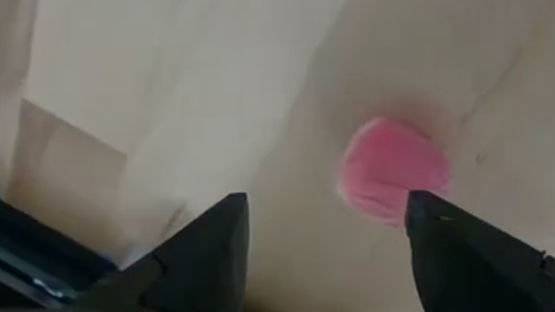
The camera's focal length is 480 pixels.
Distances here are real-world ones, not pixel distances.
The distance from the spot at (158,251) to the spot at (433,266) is 43 millimetres.
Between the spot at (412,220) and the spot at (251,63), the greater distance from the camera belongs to the spot at (251,63).
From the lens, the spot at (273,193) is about 171 millimetres away.
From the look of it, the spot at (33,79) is 171 millimetres from the camera.
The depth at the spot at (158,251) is 75 millimetres.
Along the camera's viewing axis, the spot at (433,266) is 77 millimetres out.
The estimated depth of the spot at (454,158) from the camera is 150 millimetres.
